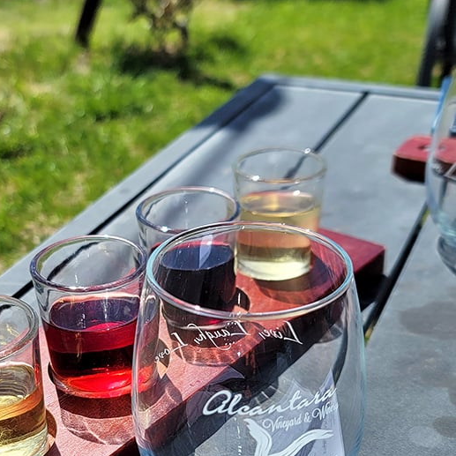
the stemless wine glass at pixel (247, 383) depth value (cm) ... 46
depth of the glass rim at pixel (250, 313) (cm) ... 42
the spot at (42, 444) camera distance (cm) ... 54
